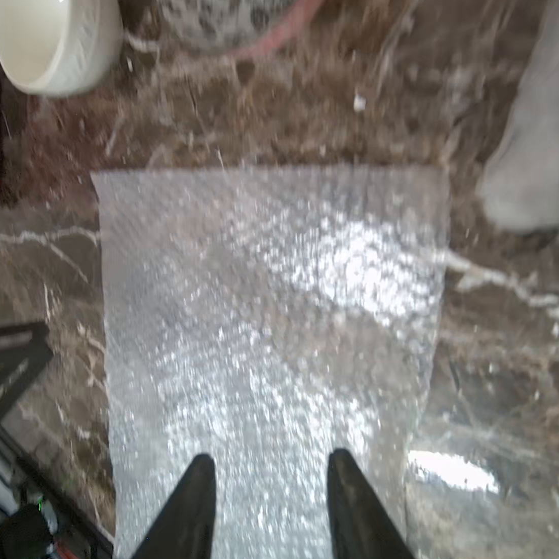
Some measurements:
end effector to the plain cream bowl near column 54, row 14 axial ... 278 mm
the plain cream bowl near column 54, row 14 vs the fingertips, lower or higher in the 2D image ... higher
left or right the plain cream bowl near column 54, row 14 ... left
